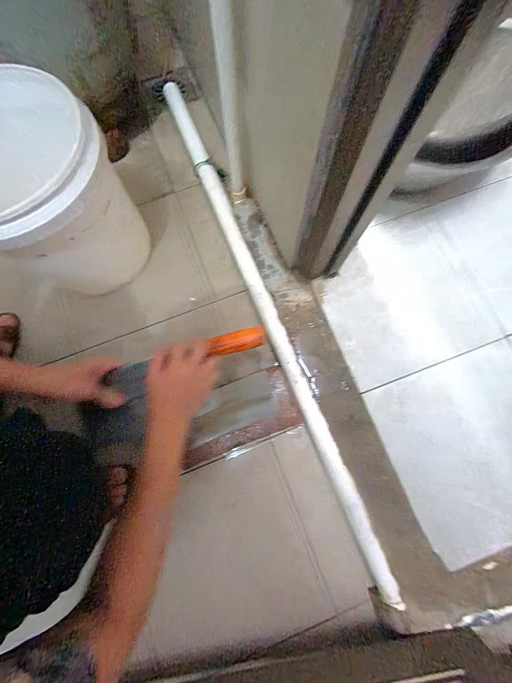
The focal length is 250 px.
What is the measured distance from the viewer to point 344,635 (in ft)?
1.269

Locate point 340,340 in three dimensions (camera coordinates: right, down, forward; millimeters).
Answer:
(159, -1, 471)

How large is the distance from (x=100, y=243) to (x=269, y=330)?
31.9 centimetres

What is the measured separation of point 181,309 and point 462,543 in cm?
65.3

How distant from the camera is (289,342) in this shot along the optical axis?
468mm

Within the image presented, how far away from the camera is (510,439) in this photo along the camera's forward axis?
17.04 inches

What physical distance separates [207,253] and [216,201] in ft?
0.368

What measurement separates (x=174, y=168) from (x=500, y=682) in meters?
1.039

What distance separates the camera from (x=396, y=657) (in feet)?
1.142

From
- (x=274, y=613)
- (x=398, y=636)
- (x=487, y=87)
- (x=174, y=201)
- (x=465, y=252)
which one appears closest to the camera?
(x=487, y=87)

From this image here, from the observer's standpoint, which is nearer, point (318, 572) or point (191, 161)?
point (318, 572)

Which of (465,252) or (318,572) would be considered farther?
(465,252)

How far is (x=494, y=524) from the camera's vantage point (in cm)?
41.3

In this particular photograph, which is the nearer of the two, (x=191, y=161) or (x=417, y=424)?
(x=417, y=424)

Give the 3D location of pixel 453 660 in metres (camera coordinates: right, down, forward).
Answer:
(0.269, 0.434, 0.337)

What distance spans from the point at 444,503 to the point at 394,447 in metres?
0.118

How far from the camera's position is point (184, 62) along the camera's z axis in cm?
57.2

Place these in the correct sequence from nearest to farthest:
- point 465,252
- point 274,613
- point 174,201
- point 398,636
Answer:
point 398,636 → point 274,613 → point 465,252 → point 174,201

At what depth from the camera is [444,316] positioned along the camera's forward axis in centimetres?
48.5

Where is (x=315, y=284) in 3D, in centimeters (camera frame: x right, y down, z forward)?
(11.7, -11.2, 49.1)

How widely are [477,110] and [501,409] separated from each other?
48.1 centimetres

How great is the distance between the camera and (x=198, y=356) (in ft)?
1.275

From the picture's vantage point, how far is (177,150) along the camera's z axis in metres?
0.628
